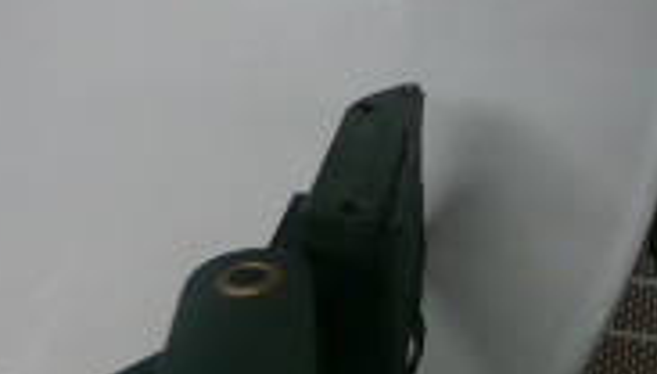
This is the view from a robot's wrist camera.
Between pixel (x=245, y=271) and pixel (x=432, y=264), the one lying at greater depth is pixel (x=432, y=264).
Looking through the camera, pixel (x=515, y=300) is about 0.09 meters away.
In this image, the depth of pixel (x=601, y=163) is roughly 0.09 meters.
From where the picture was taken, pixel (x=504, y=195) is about 0.10 meters away.
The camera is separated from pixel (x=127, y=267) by 0.14 meters.
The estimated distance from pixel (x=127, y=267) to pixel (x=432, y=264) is 0.06 meters.
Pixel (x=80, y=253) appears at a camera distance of 0.14 meters.
